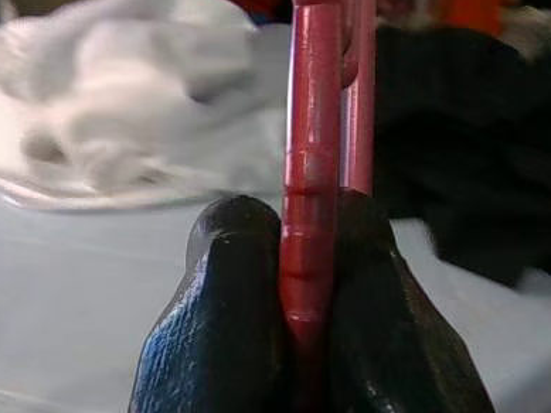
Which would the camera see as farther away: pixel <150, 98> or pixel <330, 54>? Pixel <150, 98>
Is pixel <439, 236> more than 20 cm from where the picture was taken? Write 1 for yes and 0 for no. 1
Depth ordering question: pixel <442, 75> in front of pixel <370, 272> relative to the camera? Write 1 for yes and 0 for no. 0
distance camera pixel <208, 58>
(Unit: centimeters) Approx. 39.6 cm
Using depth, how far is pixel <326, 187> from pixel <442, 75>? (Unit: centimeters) Approx. 32.4 cm
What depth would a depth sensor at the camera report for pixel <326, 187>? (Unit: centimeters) Approx. 6.6 cm
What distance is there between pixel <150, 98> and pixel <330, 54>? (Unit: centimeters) Approx. 31.2 cm
